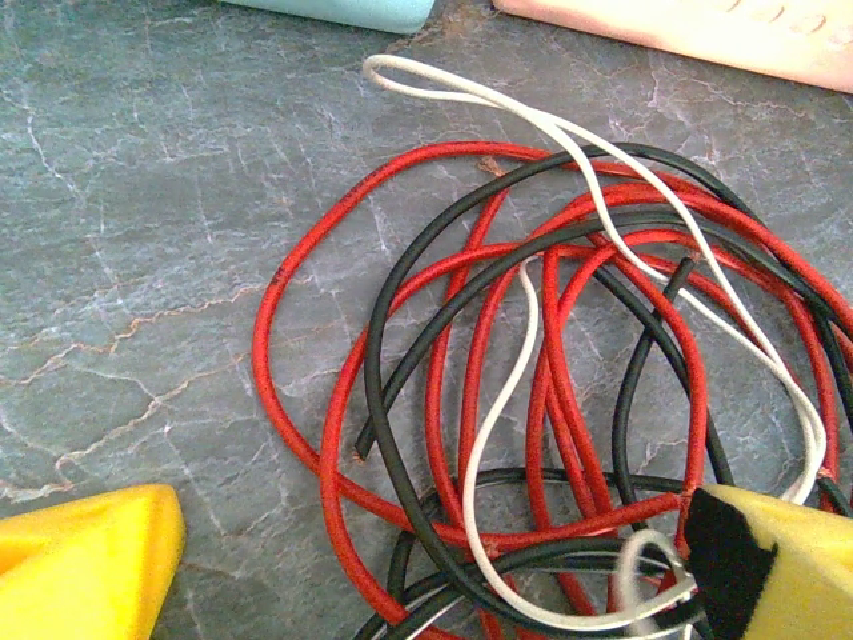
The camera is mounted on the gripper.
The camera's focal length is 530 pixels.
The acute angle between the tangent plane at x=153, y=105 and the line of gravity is 90°.
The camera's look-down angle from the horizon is 68°.
